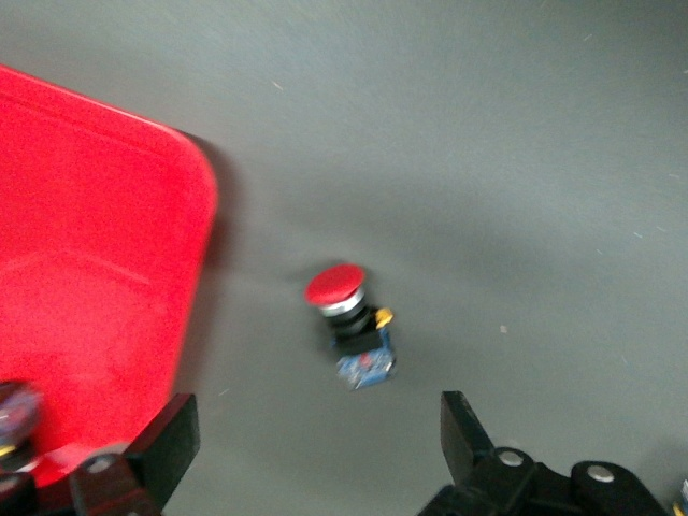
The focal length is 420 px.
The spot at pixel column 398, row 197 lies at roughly 26.6 cm from the camera.
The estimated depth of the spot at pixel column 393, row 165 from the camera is 25.9 cm.
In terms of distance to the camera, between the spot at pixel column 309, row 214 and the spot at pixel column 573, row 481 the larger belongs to the spot at pixel column 309, row 214.
